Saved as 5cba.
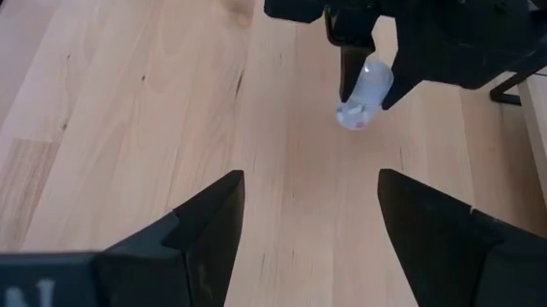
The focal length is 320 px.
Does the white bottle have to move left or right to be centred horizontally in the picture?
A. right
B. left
B. left
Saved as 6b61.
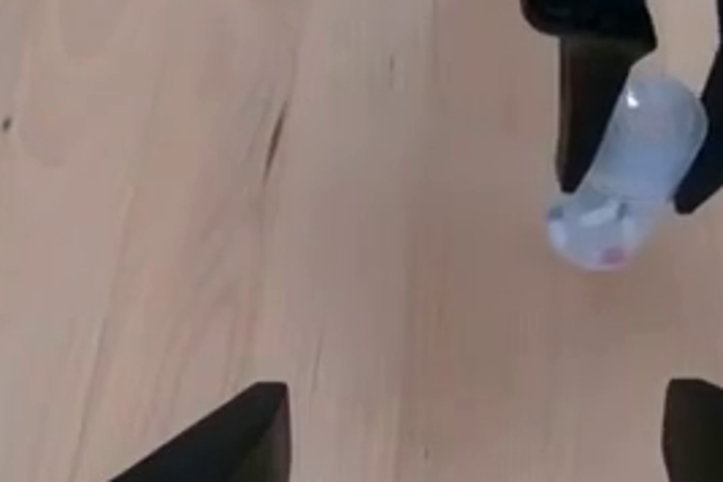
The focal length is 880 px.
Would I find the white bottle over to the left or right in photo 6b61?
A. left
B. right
B. right
